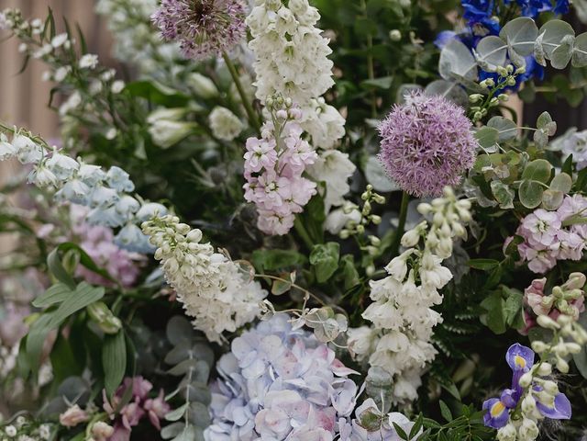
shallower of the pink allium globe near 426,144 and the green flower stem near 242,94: pink allium globe
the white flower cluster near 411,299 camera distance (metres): 0.84
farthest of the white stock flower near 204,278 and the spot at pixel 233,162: spot at pixel 233,162
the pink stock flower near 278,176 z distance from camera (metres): 0.91
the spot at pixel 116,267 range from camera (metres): 1.15
